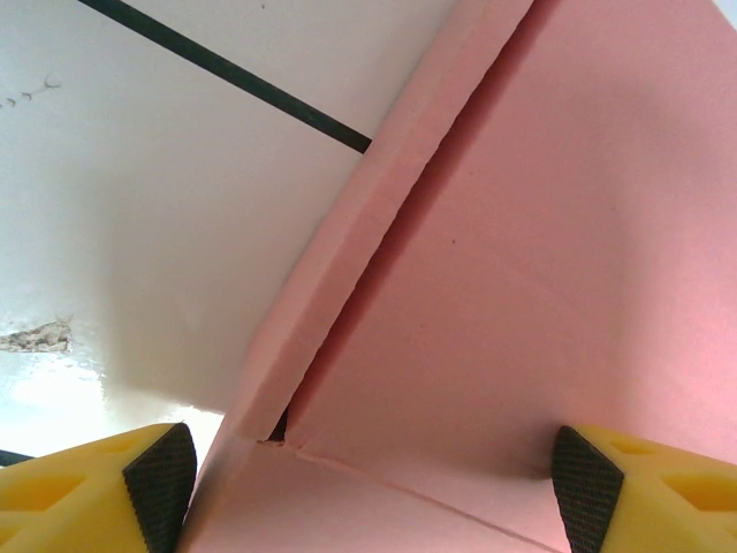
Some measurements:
How far off is point <176, 395> from whoever took this picture?
(1) 40.0 cm
(2) 16.9 cm
(3) 26.0 cm
(4) 11.0 cm
(4) 11.0 cm
From the camera's point of view, which is nearer: point <615, 424> or point <606, 462>?
(1) point <606, 462>
(2) point <615, 424>
(1) point <606, 462>
how far is it point <615, 424> to point <592, 339>
2.3 cm
Tell me the distance from the viewpoint to point <256, 266>.
(1) 1.1 cm
(2) 5.0 cm
(3) 2.4 cm
(4) 10.8 cm
(4) 10.8 cm
So how far away from us is point <592, 339> in this picture?
(1) 9.6 cm
(2) 6.2 cm
(3) 2.6 cm
(4) 4.0 cm
(1) 9.6 cm
Now determine: point <142, 479> or point <238, 40>, which is farther from the camera?
(1) point <238, 40>
(2) point <142, 479>
(1) point <238, 40>
